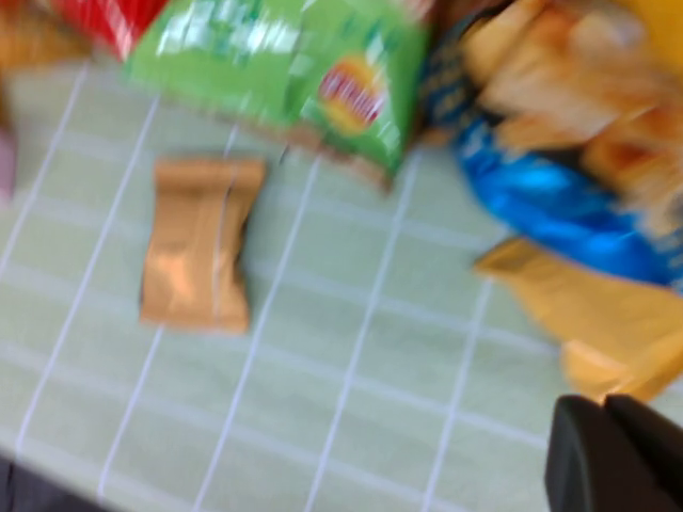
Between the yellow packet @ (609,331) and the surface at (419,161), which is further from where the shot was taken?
the surface at (419,161)
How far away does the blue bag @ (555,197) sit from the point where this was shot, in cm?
24.8 cm
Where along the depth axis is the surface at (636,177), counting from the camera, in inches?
8.8 in
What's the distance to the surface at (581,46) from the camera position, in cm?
24.0 cm
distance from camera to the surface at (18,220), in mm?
340 mm
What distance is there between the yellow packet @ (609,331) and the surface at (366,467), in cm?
11.7 cm
